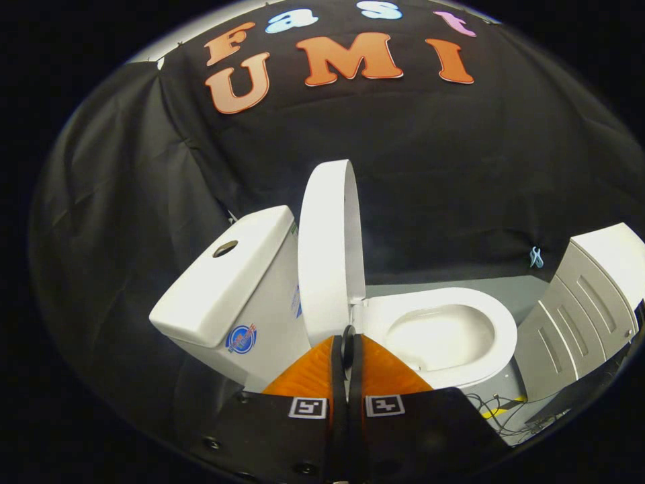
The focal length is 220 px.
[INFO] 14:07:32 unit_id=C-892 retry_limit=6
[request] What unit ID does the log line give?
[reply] The unit ID in the log line is C-892.
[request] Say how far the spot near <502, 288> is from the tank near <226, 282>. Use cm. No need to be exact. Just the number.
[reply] 127
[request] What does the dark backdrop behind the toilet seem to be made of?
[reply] Black fabric
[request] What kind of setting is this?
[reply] A mock bathroom with a curtain backdrop
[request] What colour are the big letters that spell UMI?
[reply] Orange
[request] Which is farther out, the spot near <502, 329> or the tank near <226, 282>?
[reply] spot near <502, 329>
